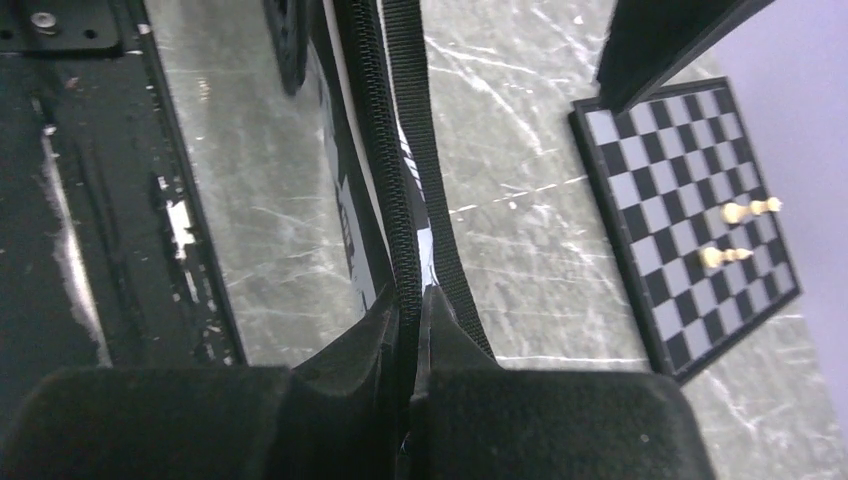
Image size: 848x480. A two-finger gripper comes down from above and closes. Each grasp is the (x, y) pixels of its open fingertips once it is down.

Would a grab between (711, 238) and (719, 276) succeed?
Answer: Yes

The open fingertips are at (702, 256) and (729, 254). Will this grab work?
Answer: Yes

